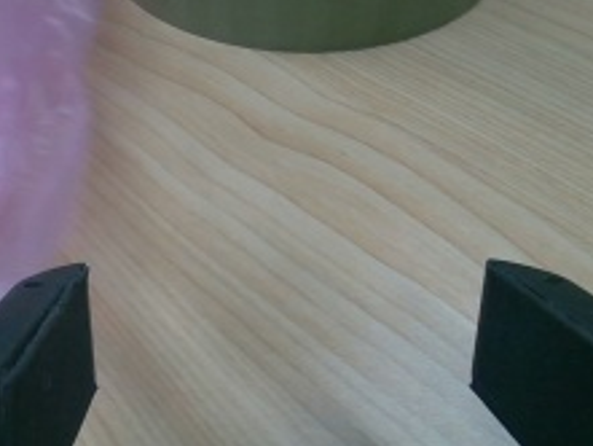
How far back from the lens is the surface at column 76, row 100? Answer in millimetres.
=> approx. 187 millimetres
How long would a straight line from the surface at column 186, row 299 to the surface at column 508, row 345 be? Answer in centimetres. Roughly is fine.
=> approx. 8 centimetres
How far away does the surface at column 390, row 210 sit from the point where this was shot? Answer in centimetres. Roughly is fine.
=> approx. 17 centimetres
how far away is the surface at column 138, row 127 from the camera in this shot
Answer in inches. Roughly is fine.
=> approx. 7 inches
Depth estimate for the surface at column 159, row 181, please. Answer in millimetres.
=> approx. 168 millimetres
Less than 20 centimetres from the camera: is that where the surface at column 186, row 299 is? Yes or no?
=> yes
